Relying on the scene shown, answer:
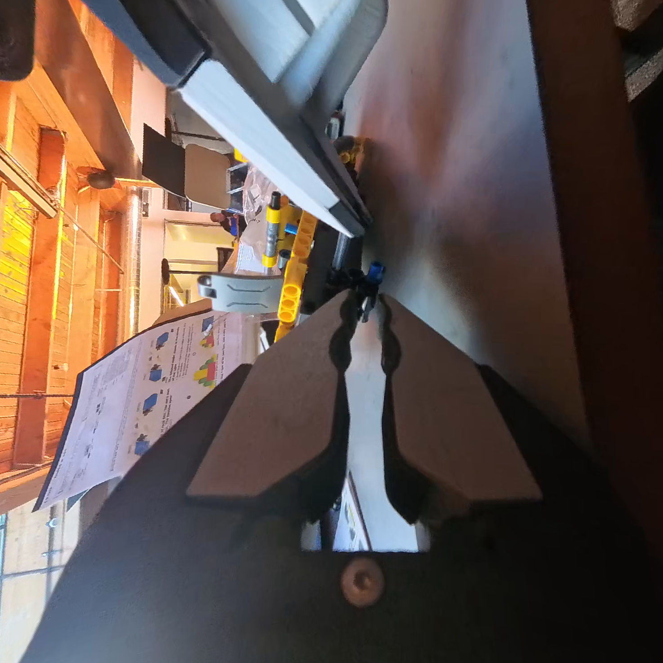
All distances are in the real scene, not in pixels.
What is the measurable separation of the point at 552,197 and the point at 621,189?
0.064ft

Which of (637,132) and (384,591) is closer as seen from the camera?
(384,591)

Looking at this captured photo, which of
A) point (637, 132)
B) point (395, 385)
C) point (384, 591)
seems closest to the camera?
point (384, 591)

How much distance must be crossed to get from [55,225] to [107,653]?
6715 millimetres

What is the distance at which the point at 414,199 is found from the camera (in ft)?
0.512

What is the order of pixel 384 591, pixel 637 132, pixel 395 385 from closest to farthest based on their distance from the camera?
pixel 384 591 < pixel 395 385 < pixel 637 132

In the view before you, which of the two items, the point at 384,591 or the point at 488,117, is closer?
the point at 384,591

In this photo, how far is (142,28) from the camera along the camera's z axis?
0.310ft

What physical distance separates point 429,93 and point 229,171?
2.198 m

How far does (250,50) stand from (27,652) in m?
0.132

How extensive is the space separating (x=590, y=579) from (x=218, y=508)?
0.060 metres

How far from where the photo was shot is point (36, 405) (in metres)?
5.072

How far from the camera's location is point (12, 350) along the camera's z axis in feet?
16.116

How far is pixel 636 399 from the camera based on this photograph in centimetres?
7.4

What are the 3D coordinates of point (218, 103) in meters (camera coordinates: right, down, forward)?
(-0.030, -0.063, 0.104)

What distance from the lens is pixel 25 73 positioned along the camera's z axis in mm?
165

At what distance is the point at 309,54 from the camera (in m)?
0.102

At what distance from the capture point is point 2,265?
469.6cm

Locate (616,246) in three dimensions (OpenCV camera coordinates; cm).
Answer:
(7.0, -2.0, 8.0)

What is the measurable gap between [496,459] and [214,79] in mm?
116

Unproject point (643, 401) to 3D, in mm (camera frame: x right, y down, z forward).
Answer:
(71, 16, 74)

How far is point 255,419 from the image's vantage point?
0.268 feet
